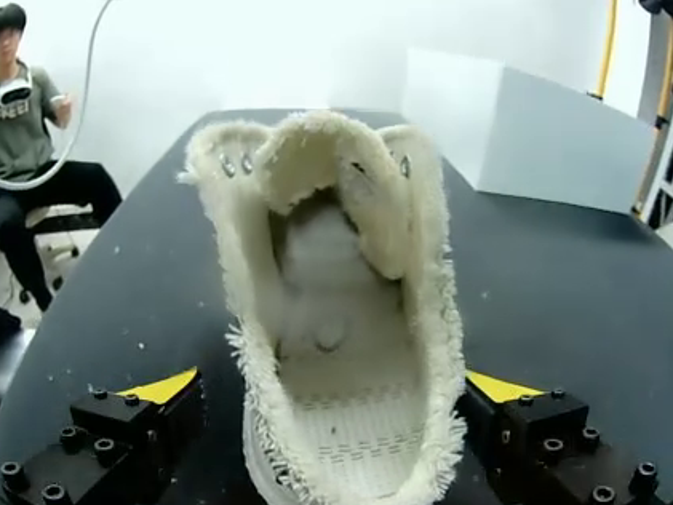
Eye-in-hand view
camera range to point (x=574, y=91) (inches): 11
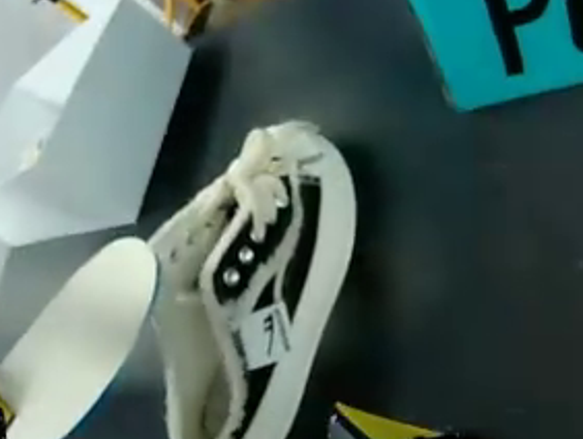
camera range to point (x=447, y=299) (inches): 10
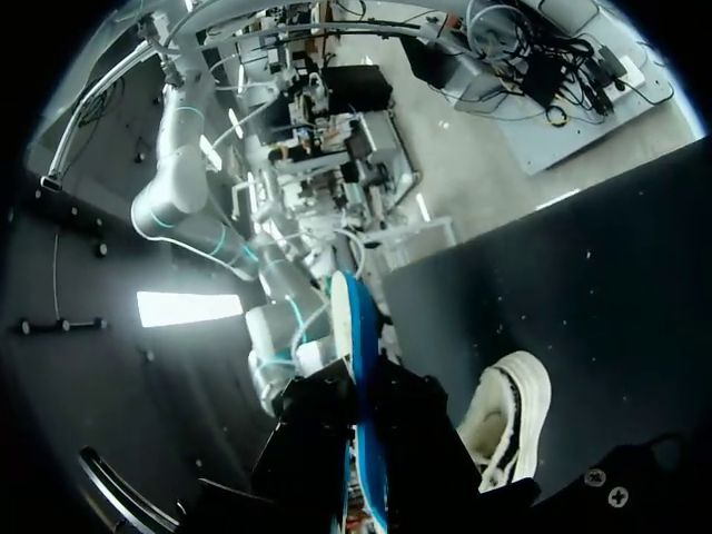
camera range to point (x=235, y=166) (inches): 182
